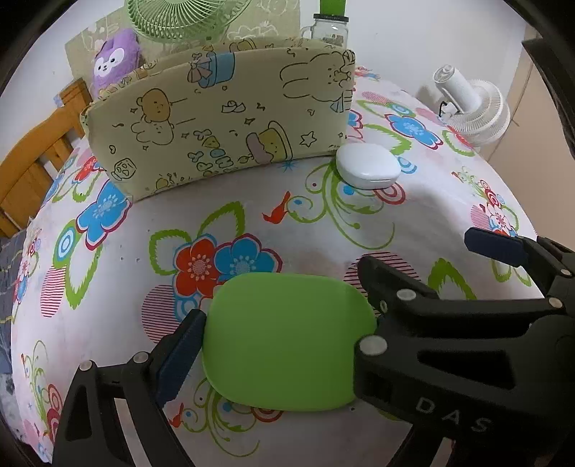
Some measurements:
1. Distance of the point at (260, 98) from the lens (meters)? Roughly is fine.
0.12 m.
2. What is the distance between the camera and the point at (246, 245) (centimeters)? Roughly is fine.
14 cm.
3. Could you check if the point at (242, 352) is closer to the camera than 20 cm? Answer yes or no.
Yes.
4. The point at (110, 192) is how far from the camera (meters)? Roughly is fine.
0.17 m.
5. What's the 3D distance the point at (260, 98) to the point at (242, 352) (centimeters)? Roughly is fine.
15 cm.
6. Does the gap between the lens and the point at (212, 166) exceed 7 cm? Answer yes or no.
Yes.
